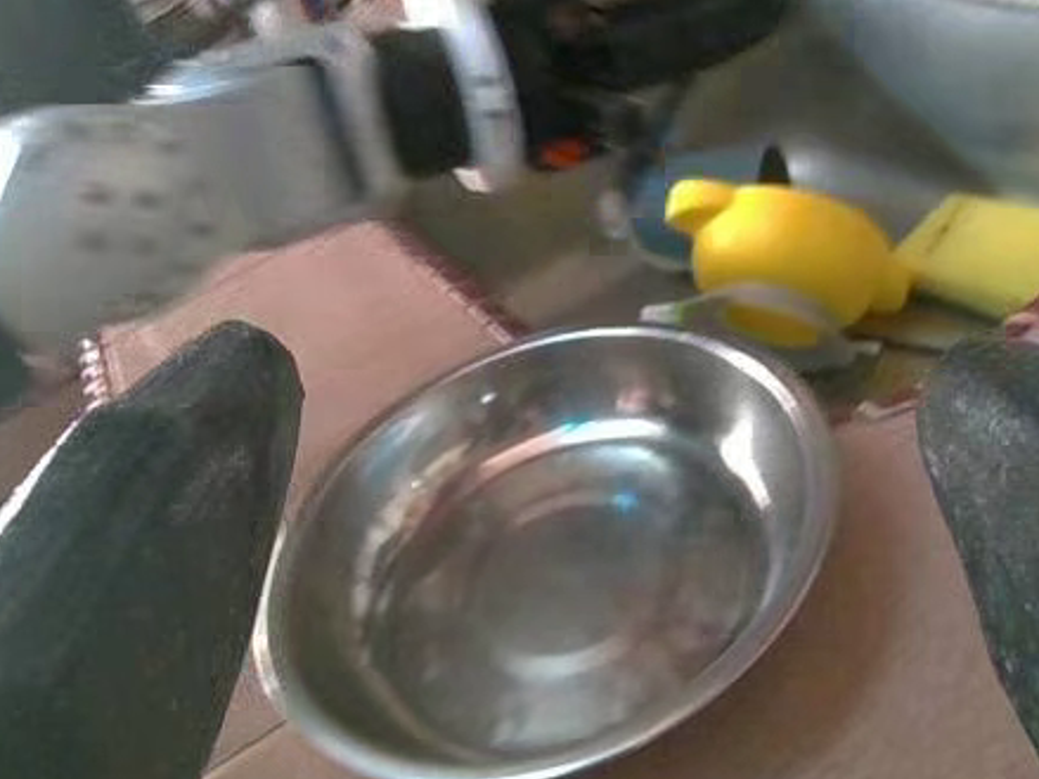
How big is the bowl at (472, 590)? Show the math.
Actual span ≈ 14.5 cm
Opposite edges: (265, 683), (829, 432)
Apparent span = √((829 − 265)² + (683 − 432)²) = 617 px
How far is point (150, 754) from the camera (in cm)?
6.6
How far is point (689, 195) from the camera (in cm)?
50.5
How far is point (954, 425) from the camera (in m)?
0.089
